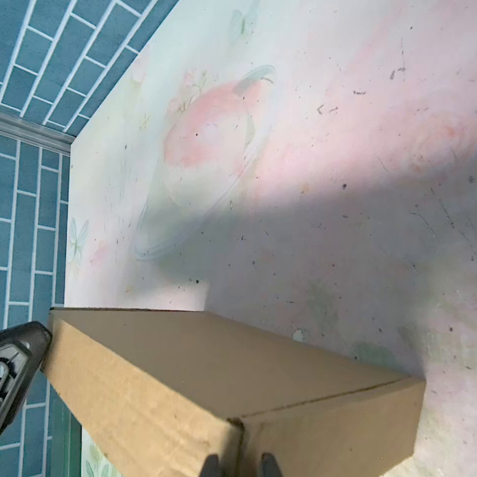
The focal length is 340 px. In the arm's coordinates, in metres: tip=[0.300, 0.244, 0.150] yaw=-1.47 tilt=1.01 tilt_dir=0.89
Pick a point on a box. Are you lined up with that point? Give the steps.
Box: pixel (180, 386)
Spot straight below the gripper: (305, 446)
Error right in the picture ≈ -0.029 m
Error up in the picture ≈ 0.019 m
Picture right, in the arm's axes = (cos(yaw), sin(yaw)) = (cos(-1.47), sin(-1.47)) = (0.101, -0.995)
Picture up, in the arm's axes = (-sin(yaw), cos(yaw)) = (0.995, 0.101)
Move = error right · picture right + error up · picture up = -0.029 · (0.101, -0.995) + 0.019 · (0.995, 0.101) = (0.016, 0.031) m
Goal = tip + move = (0.300, 0.244) + (0.016, 0.031) = (0.316, 0.275) m
Distance to move = √(0.016² + 0.031²) = 0.035 m
Lined up (within 0.02 m)? 0.035 ≥ 0.02, so no
